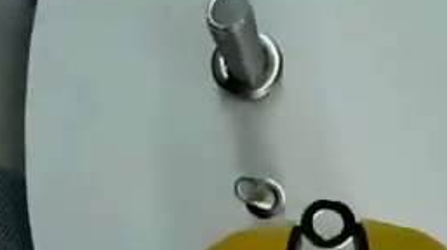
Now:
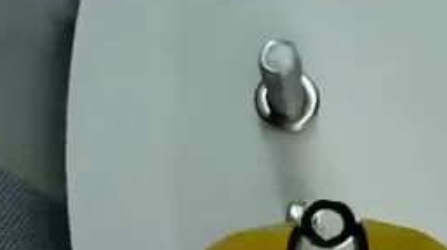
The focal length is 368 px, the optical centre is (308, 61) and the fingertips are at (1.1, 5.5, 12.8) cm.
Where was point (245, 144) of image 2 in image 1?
[202, 115]
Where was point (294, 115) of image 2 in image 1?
[255, 80]
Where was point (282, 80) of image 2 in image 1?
[237, 40]
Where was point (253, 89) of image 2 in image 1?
[209, 56]
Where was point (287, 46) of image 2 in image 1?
out of view
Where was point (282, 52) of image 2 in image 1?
[232, 6]
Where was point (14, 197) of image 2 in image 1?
out of view
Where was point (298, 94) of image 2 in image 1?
[257, 57]
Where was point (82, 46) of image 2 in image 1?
[44, 19]
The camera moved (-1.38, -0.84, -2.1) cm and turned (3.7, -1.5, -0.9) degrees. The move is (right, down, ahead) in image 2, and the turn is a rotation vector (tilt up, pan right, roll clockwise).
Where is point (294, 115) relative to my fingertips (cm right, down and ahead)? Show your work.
Same point in image 1: (255, 80)
Lens distortion: small
Corrected for the turn = (255, 80) rotated by (-3.7, 1.5, 0.9) degrees = (264, 103)
Shift in x = 264 − 294 = -30 px
Pixels from centre = 264 − 308 = -44 px
Depth = (focal length × move right − pixels from centre × move ahead) / shift = (368 × (-1.38) − (-44) × (-2.1)) / (-30) = (-507.84 − 92.4) / (-30) = -600.24 / (-30) = 20.0 cm
Right of the camera = (x − centre x) × depth / focal length = (294 − 308) × 20.0 / 368 = -0.8 cm
Down from the camera = (y − centre y) × depth / focal length = (115 − 61) × 20.0 / 368 = 2.9 cm
Offset = (right, down, depth) − fingertips = (-0.8, 2.9, 20.0) − (1.1, 5.5, 12.8) = (-1.9, -2.6, 7.2) cm
Between the fingers? no
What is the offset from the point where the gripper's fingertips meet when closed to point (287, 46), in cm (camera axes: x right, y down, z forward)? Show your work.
Same point in image 1: out of view, so can't triangulate
Estimated depth ≈ 16.8 cm
Right of the camera = (x − centre x) × depth / focal length = (287 − 308) × 16.8 / 368 = -1.0 cm
Down from the camera = (y − centre y) × depth / focal length = (46 − 61) × 16.8 / 368 = -0.7 cm
Offset = (right, down, depth) − fingertips = (-1.0, -0.7, 16.8) − (1.1, 5.5, 12.8) = (-2.1, -6.2, 4.0) cm
Between the fingers? no
